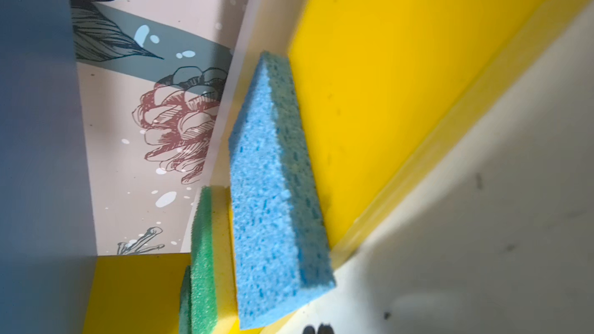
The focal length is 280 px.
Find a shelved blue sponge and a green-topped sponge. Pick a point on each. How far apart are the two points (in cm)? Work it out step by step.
Shelved blue sponge: at (274, 200), depth ~ 12.0 cm
Green-topped sponge: at (204, 270), depth ~ 22.1 cm
Offset across the image ~ 9.1 cm
Depth offset = 22.1 - 12.0 = 10.1 cm
Total distance = sqrt(offset across the image**2 + depth offset**2) = sqrt(9.1**2 + 10.1**2) = 13.6 cm
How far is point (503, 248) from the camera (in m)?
0.066
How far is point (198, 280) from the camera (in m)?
0.236
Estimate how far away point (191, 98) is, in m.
0.436
